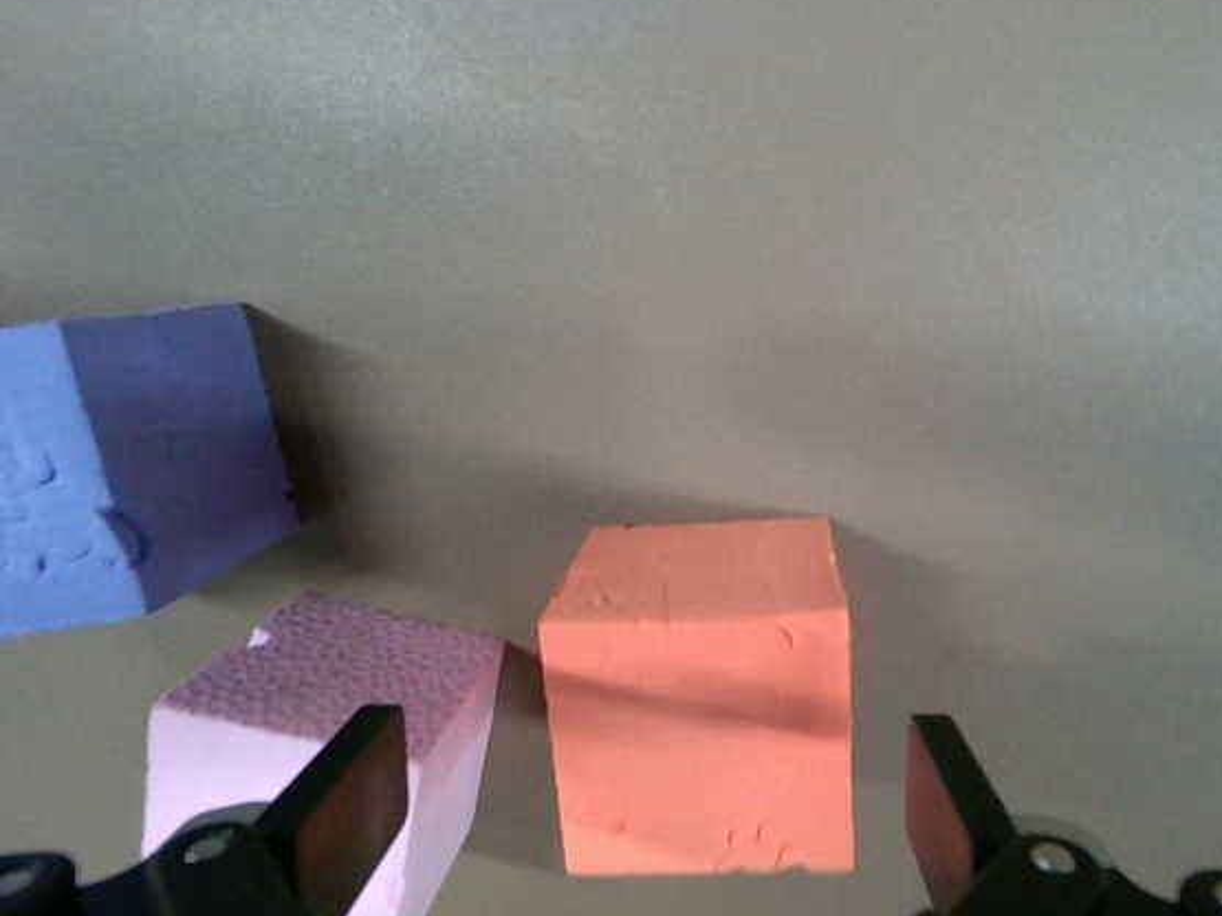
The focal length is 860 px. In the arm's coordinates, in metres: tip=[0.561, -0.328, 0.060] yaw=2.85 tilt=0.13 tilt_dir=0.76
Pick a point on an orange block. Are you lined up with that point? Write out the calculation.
Orange block: at (696, 639)
Going straight down, the gripper lands at: (663, 733)
Offset right in the picture ≈ 0.008 m
Offset up in the picture ≈ 0.020 m
Picture right, in the arm's axes = (cos(yaw), sin(yaw)) = (cos(2.85), sin(2.85)) = (-0.958, 0.287)
Picture up, in the arm's axes = (-sin(yaw), cos(yaw)) = (-0.287, -0.958)
Move = offset right × picture right + offset up × picture up = 0.008 × (-0.958, 0.287) + 0.020 × (-0.287, -0.958) = (-0.013, -0.017) m
New position = tip + move = (0.561, -0.328) + (-0.013, -0.017) = (0.548, -0.345) m
Distance to move = √((-0.013)² + (-0.017)²) = 0.021 m
Lined up (within 0.02 m)? 0.021 ≥ 0.02, so no
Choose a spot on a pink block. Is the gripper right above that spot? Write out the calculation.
Pink block: at (232, 734)
Going straight down, the gripper lands at: (663, 733)
Offset right in the picture ≈ -0.092 m
Offset up in the picture ≈ -0.003 m
Picture right, in the arm's axes = (cos(yaw), sin(yaw)) = (cos(2.85), sin(2.85)) = (-0.958, 0.287)
Picture up, in the arm's axes = (-sin(yaw), cos(yaw)) = (-0.287, -0.958)
Move = offset right × picture right + offset up × picture up = -0.092 × (-0.958, 0.287) + (-0.003) × (-0.287, -0.958) = (0.089, -0.024) m
New position = tip + move = (0.561, -0.328) + (0.089, -0.024) = (0.650, -0.352) m
Distance to move = √(0.089² + (-0.024)²) = 0.092 m
Lined up (within 0.02 m)? 0.092 ≥ 0.02, so no
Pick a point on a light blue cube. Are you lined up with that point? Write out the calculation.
Light blue cube: at (144, 474)
Going straight down, the gripper lands at: (663, 733)
Offset right in the picture ≈ -0.109 m
Offset up in the picture ≈ 0.053 m
Picture right, in the arm's axes = (cos(yaw), sin(yaw)) = (cos(2.85), sin(2.85)) = (-0.958, 0.287)
Picture up, in the arm's axes = (-sin(yaw), cos(yaw)) = (-0.287, -0.958)
Move = offset right × picture right + offset up × picture up = -0.109 × (-0.958, 0.287) + 0.053 × (-0.287, -0.958) = (0.089, -0.082) m
New position = tip + move = (0.561, -0.328) + (0.089, -0.082) = (0.650, -0.410) m
Distance to move = √(0.089² + (-0.082)²) = 0.121 m
Lined up (within 0.02 m)? 0.121 ≥ 0.02, so no
